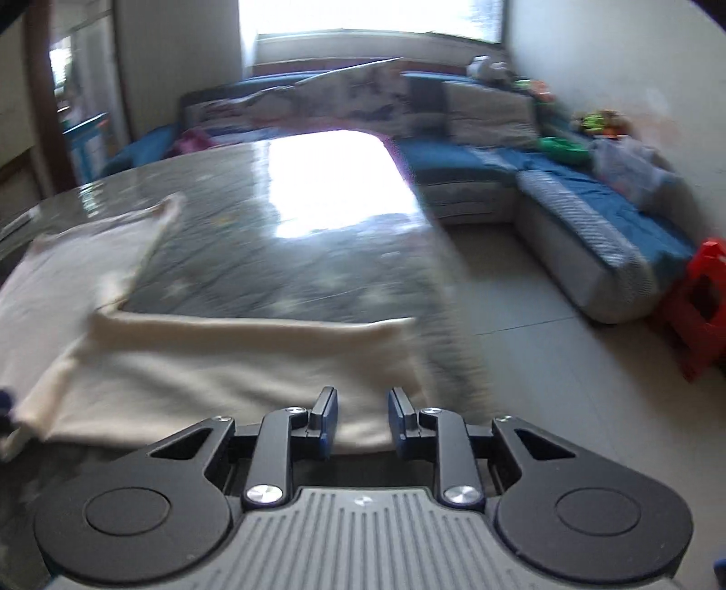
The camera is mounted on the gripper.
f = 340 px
Q: Work out how far the surface at [582, 381] is from the surface at [355, 71]. I need it in centimetres.
A: 180.4
Q: In this picture, how far from the camera is the surface at [532, 77] in centimetres?
A: 190.3
Q: What is the distance between the camera and the surface at [567, 413] in centimetres?
A: 87.7
Q: The surface at [355, 71] — depth in centimetres?
A: 147.3
Q: Which of the surface at [629, 412] and the surface at [502, 109] is at the front, depth-wise?
A: surface at [629, 412]
Q: Give the 3D distance separating the surface at [395, 370] and the surface at [629, 412]. I need it in centimetres.
A: 114.8
Q: The surface at [582, 381]: how much farther than the surface at [395, 370] in centimetres?
A: 77.2
